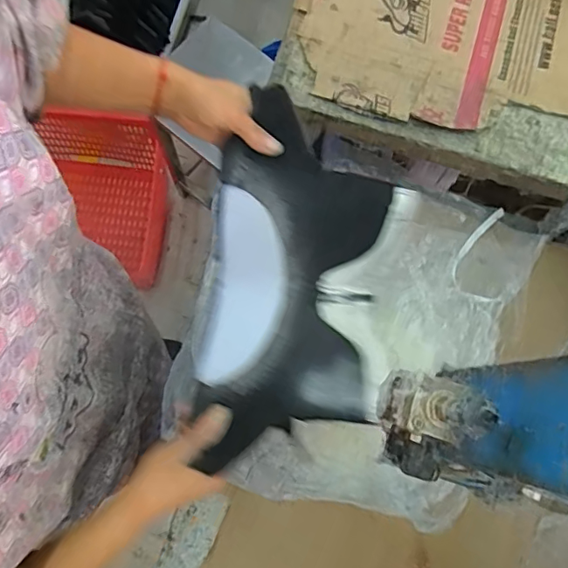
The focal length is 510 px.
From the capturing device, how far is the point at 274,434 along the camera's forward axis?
65.7 centimetres

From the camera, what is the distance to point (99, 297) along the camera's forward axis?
17.34 inches

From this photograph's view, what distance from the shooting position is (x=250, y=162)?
1.614 ft

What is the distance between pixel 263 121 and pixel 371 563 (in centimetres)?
53.6

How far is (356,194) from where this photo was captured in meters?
0.49

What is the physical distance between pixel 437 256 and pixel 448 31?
1.004ft

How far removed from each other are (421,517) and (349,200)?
1.362 ft

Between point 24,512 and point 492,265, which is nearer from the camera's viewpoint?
point 24,512

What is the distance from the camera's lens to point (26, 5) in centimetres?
38.3

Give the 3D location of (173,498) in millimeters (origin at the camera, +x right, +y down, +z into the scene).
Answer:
(-92, 179, 430)

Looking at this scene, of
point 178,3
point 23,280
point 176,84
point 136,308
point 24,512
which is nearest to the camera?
point 23,280

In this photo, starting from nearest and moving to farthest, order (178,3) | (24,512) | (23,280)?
1. (23,280)
2. (24,512)
3. (178,3)

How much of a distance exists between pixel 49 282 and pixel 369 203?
297 millimetres

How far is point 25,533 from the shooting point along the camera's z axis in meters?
0.33

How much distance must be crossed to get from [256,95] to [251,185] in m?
0.08

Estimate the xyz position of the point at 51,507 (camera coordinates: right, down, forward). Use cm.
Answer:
(-16.7, 16.0, 36.9)

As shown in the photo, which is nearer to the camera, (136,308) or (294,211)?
(294,211)

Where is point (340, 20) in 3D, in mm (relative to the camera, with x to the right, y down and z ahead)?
(76, -357, 697)

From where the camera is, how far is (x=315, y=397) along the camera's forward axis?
0.47 metres

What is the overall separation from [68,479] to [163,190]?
107.3 cm

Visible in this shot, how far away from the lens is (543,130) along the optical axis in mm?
673

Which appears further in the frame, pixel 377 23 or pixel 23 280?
pixel 377 23

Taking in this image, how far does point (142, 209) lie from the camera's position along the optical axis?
4.512 ft
